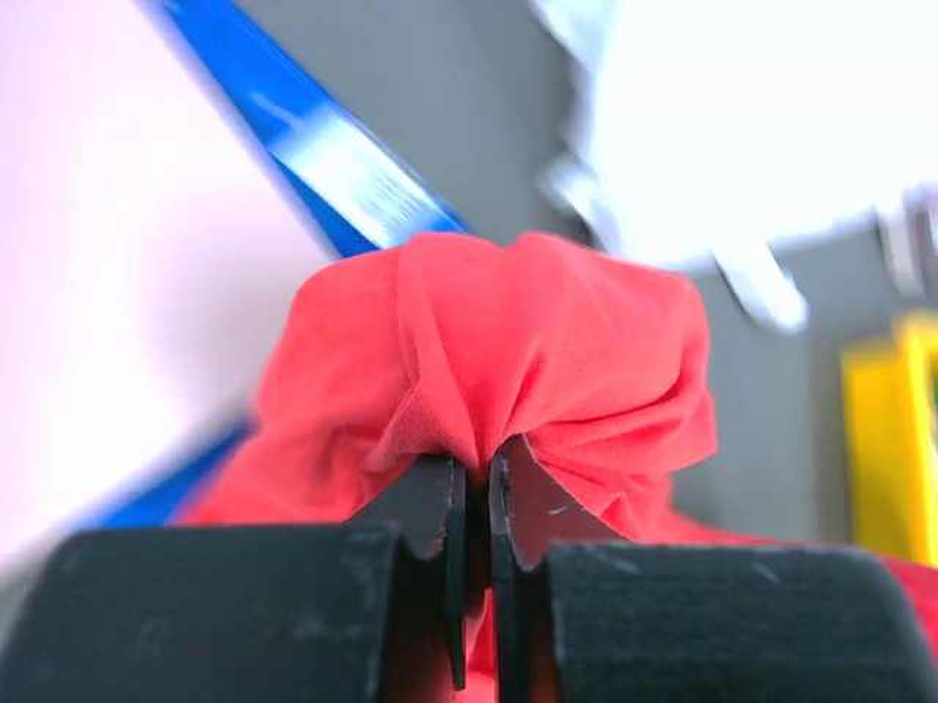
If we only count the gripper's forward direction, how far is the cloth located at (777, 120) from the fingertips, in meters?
0.178 meters
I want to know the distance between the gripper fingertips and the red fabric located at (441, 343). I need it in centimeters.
3.7 centimeters
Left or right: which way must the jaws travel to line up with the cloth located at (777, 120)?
Right
